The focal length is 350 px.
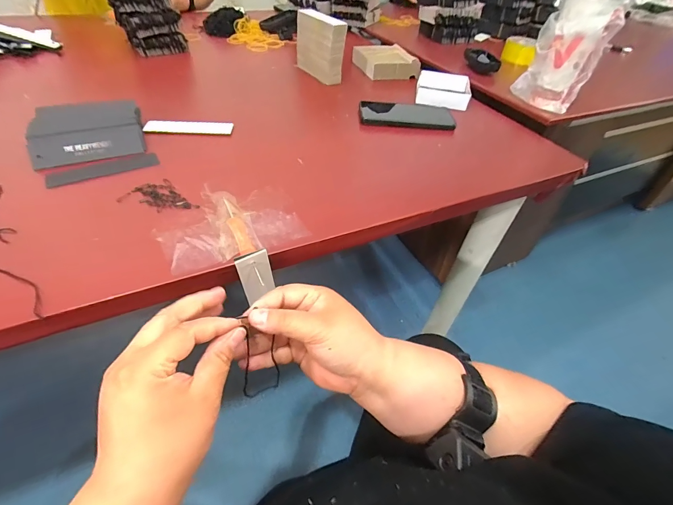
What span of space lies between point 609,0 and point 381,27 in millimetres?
675

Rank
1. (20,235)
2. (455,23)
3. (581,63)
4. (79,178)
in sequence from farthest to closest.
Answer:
(455,23)
(581,63)
(79,178)
(20,235)

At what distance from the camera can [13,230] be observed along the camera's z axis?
359 millimetres

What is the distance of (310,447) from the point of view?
2.965 ft

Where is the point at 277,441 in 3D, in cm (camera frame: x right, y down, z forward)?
(-15.5, 49.4, 91.2)

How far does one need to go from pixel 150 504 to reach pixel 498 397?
281 millimetres

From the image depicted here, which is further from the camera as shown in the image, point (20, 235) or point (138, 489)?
point (20, 235)

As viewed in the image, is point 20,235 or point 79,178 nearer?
point 20,235

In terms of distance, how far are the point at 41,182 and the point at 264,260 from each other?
303mm

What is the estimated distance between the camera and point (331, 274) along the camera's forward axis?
134.6 centimetres

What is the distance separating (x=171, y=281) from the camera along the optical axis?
0.33m

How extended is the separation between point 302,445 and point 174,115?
36.79 inches

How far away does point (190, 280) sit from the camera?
0.33m

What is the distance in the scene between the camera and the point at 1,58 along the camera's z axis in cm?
70.4

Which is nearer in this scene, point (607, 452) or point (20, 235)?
point (607, 452)

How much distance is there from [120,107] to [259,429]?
79.4 cm

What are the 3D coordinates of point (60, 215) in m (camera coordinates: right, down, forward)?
(-0.300, -0.040, 0.380)

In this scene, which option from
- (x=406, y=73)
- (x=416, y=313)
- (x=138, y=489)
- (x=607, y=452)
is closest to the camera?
(x=138, y=489)

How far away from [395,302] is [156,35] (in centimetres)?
103.9

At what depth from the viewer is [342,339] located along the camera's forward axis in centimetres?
28.4

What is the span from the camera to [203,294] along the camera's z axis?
275 mm

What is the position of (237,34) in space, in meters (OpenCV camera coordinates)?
(-0.253, -0.558, 0.897)

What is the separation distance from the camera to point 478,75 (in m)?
0.76
